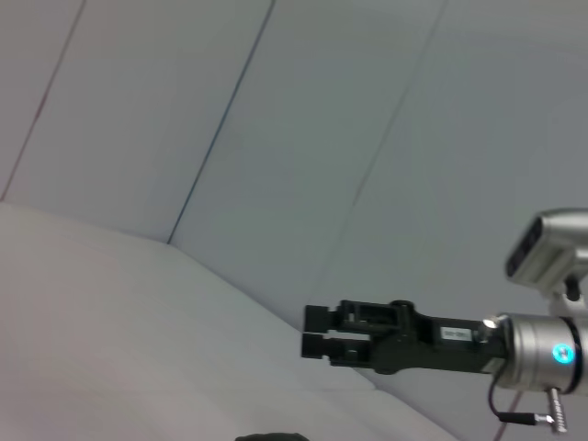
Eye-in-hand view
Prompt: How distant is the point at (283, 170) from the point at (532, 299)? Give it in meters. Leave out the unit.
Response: 0.530

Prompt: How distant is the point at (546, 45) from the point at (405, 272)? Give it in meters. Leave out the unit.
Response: 0.420

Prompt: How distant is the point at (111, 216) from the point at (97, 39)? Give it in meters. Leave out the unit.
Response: 0.336

